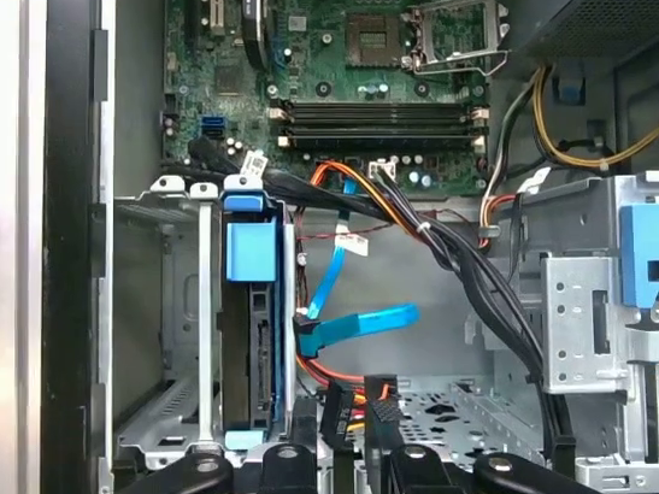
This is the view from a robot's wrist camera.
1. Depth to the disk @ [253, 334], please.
218 mm
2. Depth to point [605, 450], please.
230 mm
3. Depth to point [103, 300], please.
200 mm
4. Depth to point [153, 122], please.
333 mm
